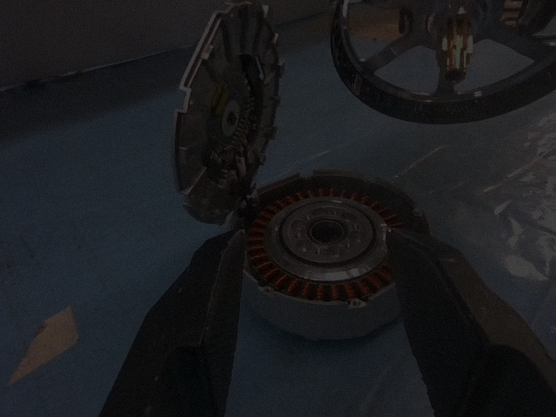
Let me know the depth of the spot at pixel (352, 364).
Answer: The camera depth at the spot at pixel (352, 364) is 14.6 cm.
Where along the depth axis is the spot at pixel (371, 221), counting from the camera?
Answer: Seen from the camera, the spot at pixel (371, 221) lies at a depth of 16.8 cm.
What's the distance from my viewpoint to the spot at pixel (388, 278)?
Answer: The spot at pixel (388, 278) appears at a camera distance of 14.1 cm.
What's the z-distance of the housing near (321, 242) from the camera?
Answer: The camera depth at the housing near (321, 242) is 16.0 cm.
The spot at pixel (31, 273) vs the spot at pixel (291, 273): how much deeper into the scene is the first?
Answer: How much farther the spot at pixel (31, 273) is than the spot at pixel (291, 273) from the camera: 5.4 cm.
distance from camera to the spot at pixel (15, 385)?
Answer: Looking through the camera, the spot at pixel (15, 385) is about 14.7 cm away.
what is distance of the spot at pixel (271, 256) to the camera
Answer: From where the picture was taken, the spot at pixel (271, 256) is about 15.6 cm away.
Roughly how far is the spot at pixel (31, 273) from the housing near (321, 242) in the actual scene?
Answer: The segment joining the spot at pixel (31, 273) and the housing near (321, 242) has a length of 17.3 cm.
